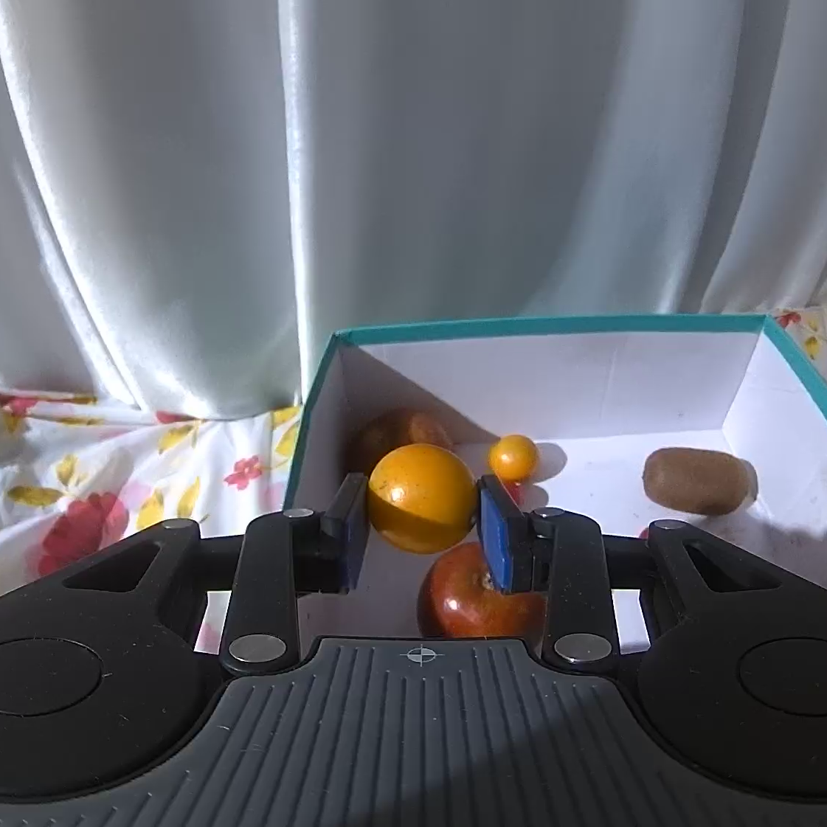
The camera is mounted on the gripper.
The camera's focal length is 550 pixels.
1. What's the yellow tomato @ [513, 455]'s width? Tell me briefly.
Something like 3.2 cm.
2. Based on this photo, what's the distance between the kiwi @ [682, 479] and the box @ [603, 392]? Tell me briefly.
Somewhere around 8.0 cm.
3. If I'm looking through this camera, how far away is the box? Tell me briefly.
The box sits about 35.8 cm away.
